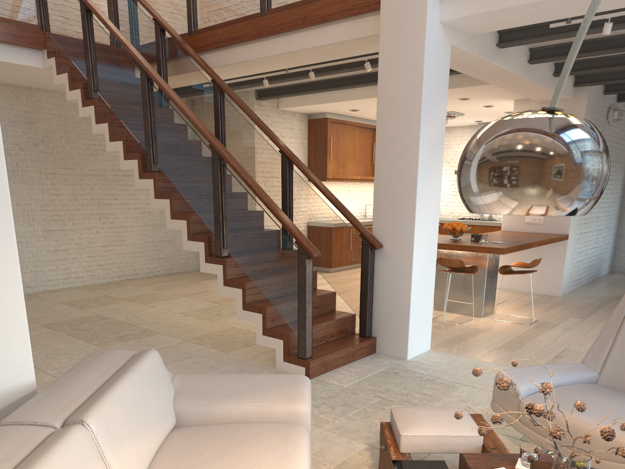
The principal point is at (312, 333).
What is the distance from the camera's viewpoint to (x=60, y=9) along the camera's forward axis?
583 centimetres

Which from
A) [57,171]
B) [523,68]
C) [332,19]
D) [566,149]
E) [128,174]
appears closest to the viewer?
[566,149]

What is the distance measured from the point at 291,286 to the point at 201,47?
138 inches

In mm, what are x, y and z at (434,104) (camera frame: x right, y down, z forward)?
(1042, -1950, 4533)

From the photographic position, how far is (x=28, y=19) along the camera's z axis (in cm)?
598

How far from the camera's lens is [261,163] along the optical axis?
5.58 metres

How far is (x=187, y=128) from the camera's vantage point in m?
4.88

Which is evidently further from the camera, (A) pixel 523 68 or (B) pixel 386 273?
(A) pixel 523 68

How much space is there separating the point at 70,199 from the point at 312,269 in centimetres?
551

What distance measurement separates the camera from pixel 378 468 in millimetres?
3000

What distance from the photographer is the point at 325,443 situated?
333 cm

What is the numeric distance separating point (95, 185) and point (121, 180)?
46 cm

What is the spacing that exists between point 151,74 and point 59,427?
4184 mm

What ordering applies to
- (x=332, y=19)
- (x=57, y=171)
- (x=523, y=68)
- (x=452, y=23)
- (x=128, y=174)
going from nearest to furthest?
1. (x=452, y=23)
2. (x=332, y=19)
3. (x=523, y=68)
4. (x=57, y=171)
5. (x=128, y=174)

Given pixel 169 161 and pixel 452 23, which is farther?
pixel 169 161

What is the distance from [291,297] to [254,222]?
28.7 inches

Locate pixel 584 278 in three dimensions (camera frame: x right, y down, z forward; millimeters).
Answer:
(4527, -925, 8859)

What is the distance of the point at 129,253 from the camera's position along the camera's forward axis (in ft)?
29.6

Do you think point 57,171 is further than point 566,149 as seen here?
Yes

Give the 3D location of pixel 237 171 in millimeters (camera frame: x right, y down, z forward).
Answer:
(-632, -1368, 4500)

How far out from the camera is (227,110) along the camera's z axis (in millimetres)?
5736

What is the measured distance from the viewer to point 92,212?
8.41 metres

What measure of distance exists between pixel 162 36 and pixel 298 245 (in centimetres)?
372
